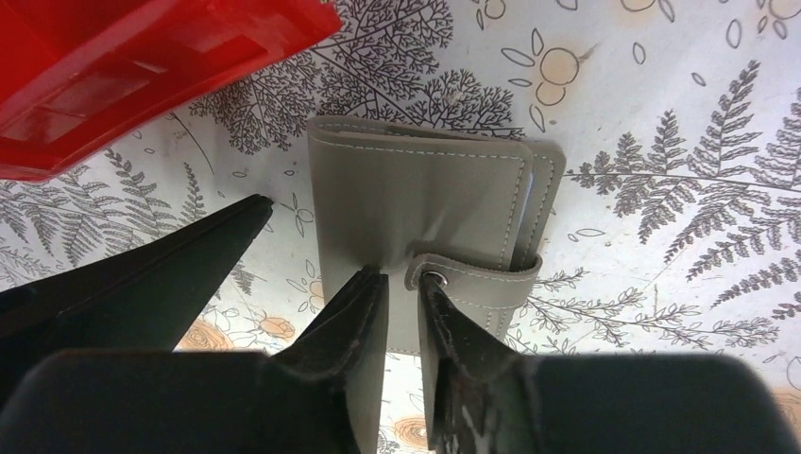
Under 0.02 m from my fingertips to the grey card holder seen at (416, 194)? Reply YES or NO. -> NO
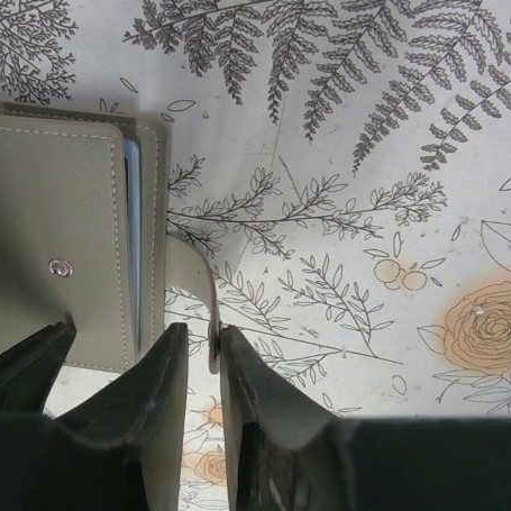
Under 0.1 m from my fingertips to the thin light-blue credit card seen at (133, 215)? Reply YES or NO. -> YES
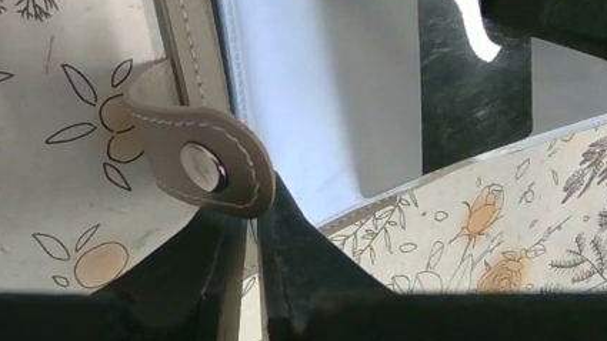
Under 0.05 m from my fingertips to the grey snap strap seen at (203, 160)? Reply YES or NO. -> YES
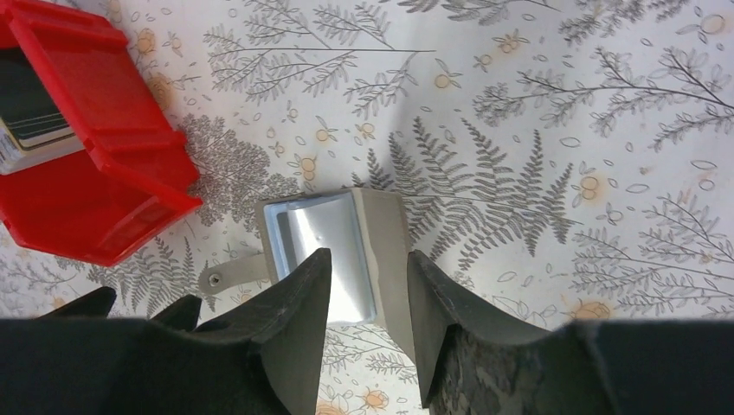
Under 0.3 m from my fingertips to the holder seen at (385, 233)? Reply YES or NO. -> YES
